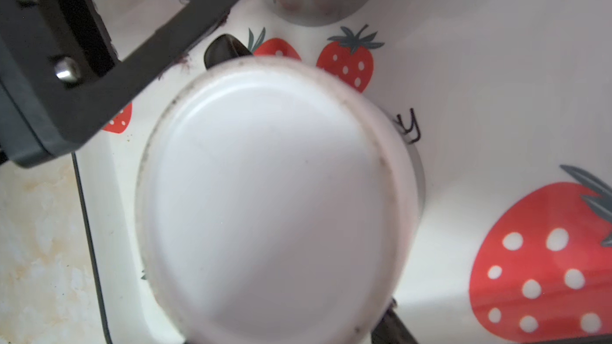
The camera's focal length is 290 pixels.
gripper moves left: farther from the strawberry tray at pixel (543,58)? Yes or no?
=> Yes.
Does the mug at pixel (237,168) lie within 3.2 inches of the gripper's fingertips in a direct line? Yes or no?
=> Yes.
Would carrying the mug to the strawberry tray at pixel (543,58) move it farther from the camera or closer to the camera?
=> Farther.
In the image, to move the mug to the strawberry tray at pixel (543,58), is the direction down or up?
=> Up.
